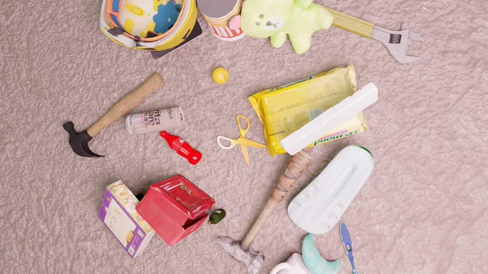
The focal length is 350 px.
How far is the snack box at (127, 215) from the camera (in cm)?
83.4
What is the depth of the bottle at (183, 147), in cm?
87.5
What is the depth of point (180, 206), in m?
0.77
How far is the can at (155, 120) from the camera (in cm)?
87.0
